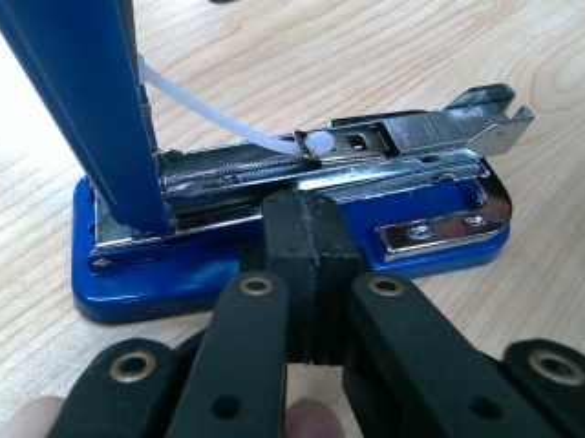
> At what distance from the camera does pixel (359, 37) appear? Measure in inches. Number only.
7.9
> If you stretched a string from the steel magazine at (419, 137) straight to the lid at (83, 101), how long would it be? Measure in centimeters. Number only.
8.6
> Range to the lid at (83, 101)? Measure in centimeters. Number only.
6.1
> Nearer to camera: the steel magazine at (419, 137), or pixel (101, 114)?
pixel (101, 114)
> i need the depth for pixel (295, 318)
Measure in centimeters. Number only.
6.5
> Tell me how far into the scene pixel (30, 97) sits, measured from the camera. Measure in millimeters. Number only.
149
